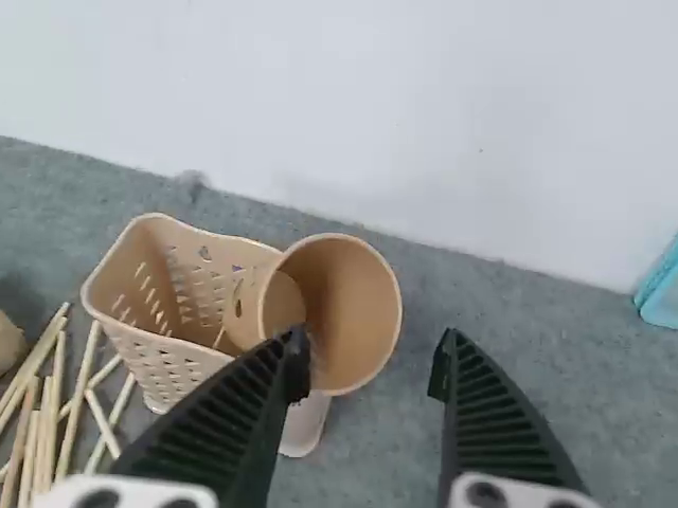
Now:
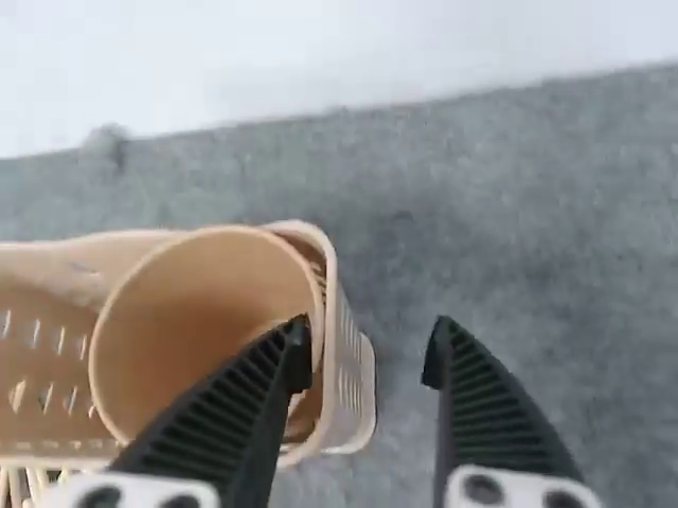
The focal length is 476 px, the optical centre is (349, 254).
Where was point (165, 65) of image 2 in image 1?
[263, 153]
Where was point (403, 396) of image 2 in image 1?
[341, 429]
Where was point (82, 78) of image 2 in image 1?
[202, 138]
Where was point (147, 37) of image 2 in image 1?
[263, 134]
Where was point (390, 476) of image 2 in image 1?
[314, 481]
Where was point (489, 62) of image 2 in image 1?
[466, 235]
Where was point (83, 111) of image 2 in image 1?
[187, 156]
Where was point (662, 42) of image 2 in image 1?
[574, 265]
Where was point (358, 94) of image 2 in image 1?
[376, 221]
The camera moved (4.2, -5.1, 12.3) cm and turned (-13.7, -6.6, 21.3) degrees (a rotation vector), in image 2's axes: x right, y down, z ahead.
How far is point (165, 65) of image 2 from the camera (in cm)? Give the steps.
Same point in image 1: (263, 153)
Lens distortion: small
Without the rotation = (263, 153) rotated by (13.7, 6.6, -21.3) degrees = (259, 63)
Shift in x = 259 - 165 = 94 px
Pixels from centre = 259 - 349 = -90 px
Depth = (focal length * move right - pixels from centre * move ahead) / shift = (476 * 4.2 - (-90) * 12.3) / 94 = (1999.2 - (-1107)) / 94 = 3106.2 / 94 = 33.0 cm
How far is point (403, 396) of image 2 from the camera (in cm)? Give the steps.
Same point in image 1: (341, 429)
Lens distortion: small
Without the rotation = (341, 429) rotated by (13.7, 6.6, -21.3) degrees = (435, 293)
Shift in y = 293 - 396 = -103 px
Pixels from centre = 293 - 254 = 39 px
Depth = (focal length * move down - pixels from centre * move ahead) / shift = (476 * (-5.1) - 39 * 12.3) / (-103) = (-2427.6 - 479.7) / (-103) = -2907.3 / (-103) = 28.2 cm
